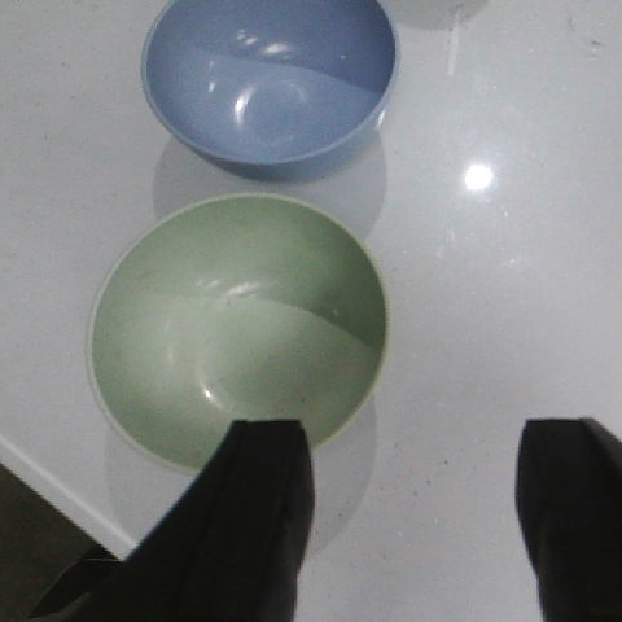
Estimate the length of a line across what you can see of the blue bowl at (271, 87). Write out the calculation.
Physical size ~ 13.0 cm
Edge pixels: (144, 88), (389, 88)
Size in pixels = 389 - 144 = 245 px
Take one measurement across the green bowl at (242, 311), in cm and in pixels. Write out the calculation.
Physical size ~ 13.0 cm
Edge pixels: (90, 357), (383, 296)
Size in pixels = sqrt((383 - 90)**2 + (357 - 296)**2) = 299 px
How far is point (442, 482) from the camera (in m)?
0.318
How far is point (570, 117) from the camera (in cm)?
39.4
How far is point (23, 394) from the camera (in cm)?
33.5
